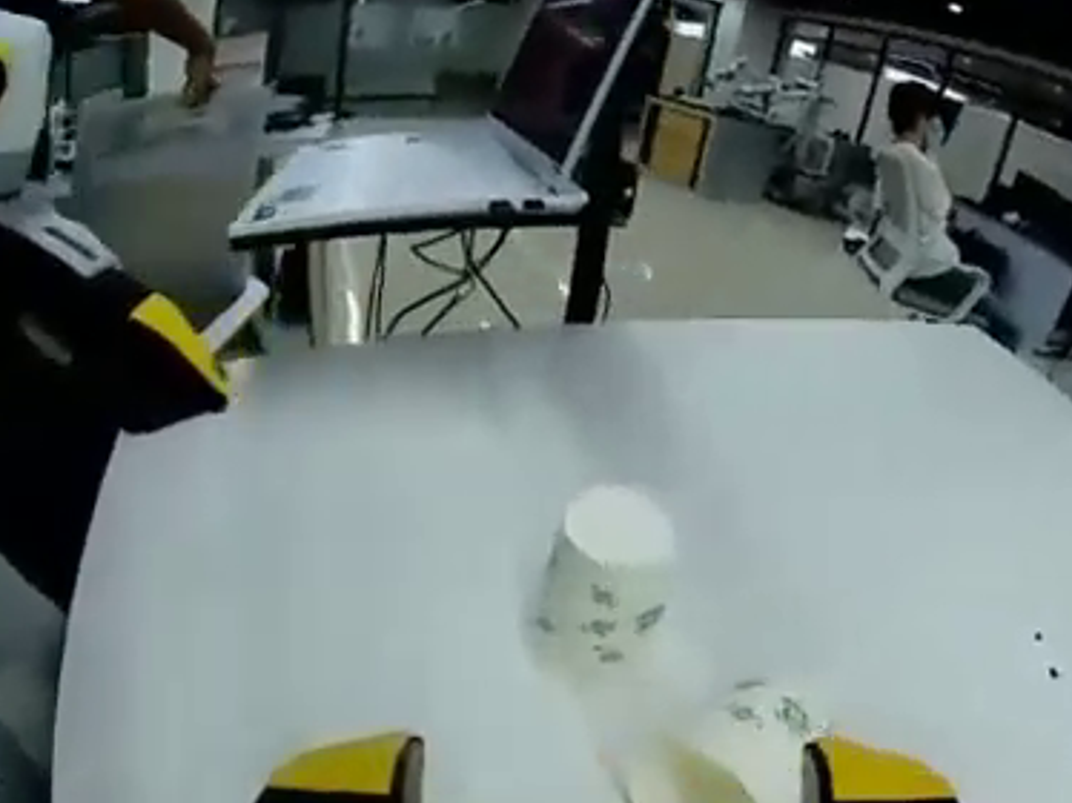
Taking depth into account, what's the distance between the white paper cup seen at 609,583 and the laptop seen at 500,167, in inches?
Around 15.9 inches.
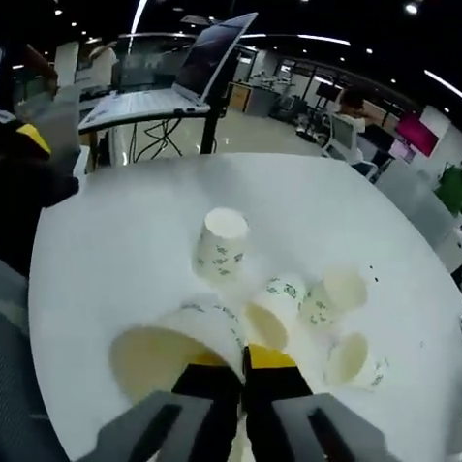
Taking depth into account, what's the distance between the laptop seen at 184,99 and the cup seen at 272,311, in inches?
Around 18.7 inches.
